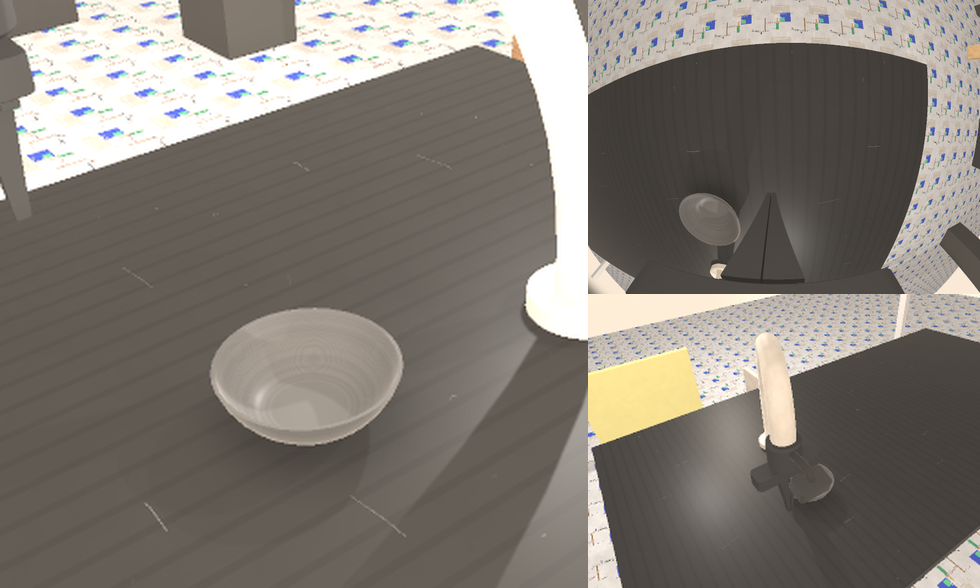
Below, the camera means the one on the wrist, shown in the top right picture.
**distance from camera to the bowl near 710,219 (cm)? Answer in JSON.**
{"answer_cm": 34.7}

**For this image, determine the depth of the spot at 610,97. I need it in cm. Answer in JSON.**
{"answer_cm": 26.8}

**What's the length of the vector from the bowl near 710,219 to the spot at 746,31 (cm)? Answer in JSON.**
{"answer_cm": 90.0}

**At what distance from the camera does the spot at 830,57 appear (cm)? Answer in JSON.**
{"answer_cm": 26.8}

